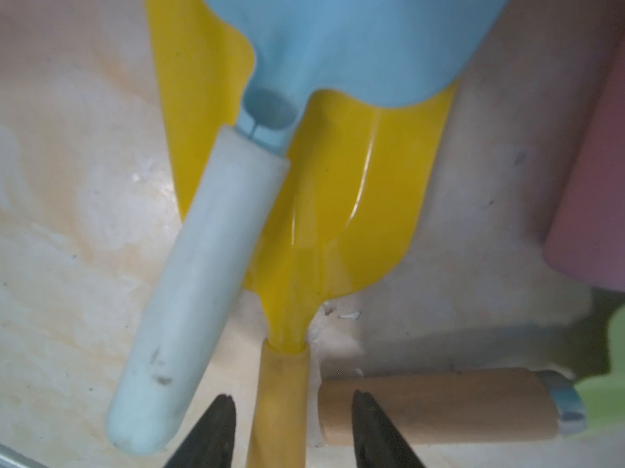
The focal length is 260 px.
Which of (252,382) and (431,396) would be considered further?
(252,382)

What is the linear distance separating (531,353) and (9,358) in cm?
24.4

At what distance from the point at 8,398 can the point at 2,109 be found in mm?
151

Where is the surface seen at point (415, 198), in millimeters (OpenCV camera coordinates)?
(30, -9, 80)

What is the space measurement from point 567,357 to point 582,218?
0.068m

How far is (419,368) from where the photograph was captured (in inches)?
4.56

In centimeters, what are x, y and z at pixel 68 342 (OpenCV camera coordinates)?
(-11.6, 4.8, 11.5)

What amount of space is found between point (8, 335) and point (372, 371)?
0.174 m

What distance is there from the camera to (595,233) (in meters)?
0.075

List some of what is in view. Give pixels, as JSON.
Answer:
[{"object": "light-blue fork", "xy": [192, 283]}, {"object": "yellow trowel", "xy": [331, 202]}]

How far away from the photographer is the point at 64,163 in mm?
85

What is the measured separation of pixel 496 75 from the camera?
0.249 feet

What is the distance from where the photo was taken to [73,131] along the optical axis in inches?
3.20

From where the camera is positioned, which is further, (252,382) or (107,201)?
(252,382)

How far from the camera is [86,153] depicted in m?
0.084

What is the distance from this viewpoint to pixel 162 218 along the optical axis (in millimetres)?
92

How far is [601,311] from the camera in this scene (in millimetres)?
103
